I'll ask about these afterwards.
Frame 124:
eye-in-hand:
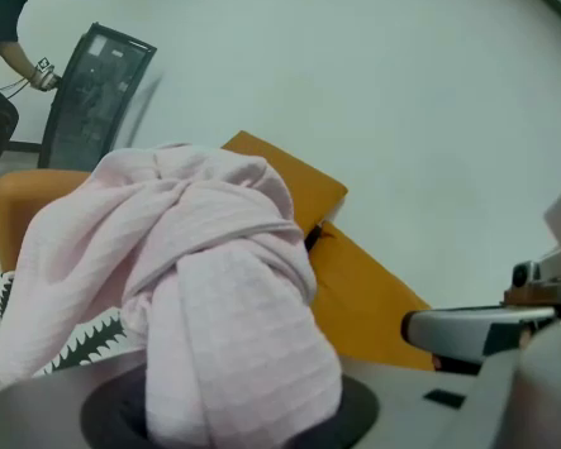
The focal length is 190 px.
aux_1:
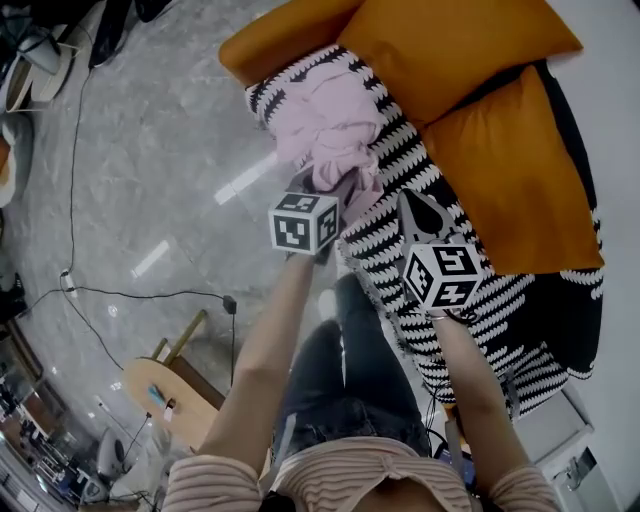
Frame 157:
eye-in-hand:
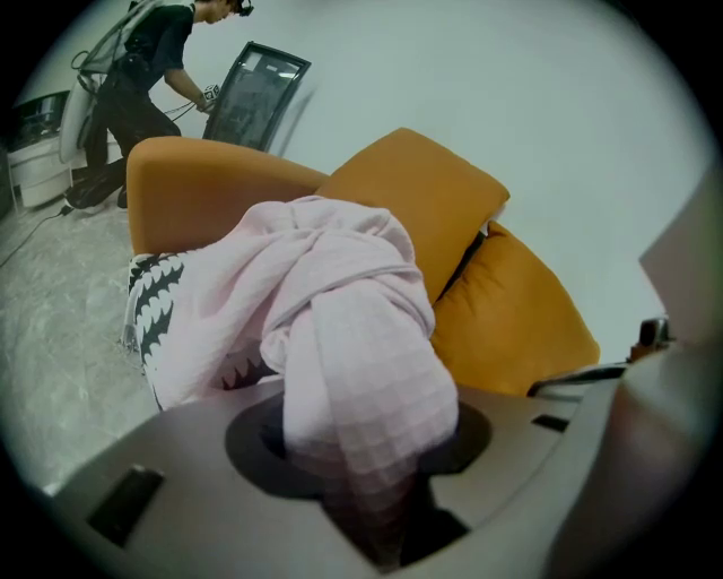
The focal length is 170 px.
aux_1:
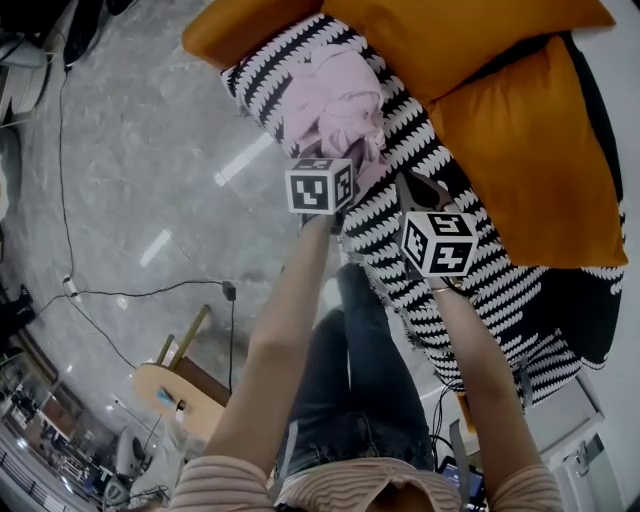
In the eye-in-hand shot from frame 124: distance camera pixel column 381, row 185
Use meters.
0.608 metres, roughly.

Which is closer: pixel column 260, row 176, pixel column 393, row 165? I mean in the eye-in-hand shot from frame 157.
Pixel column 260, row 176 is nearer the lens.

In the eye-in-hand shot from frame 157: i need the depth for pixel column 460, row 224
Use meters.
Maybe 0.287 metres.

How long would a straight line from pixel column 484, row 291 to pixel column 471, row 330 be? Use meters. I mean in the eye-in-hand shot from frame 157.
They're about 0.080 metres apart.

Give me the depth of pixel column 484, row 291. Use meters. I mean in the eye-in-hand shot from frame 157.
0.277 metres, roughly.

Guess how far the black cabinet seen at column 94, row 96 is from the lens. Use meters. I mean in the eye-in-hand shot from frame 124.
Estimated at 0.593 metres.

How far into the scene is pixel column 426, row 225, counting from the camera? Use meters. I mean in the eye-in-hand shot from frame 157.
Around 0.285 metres.

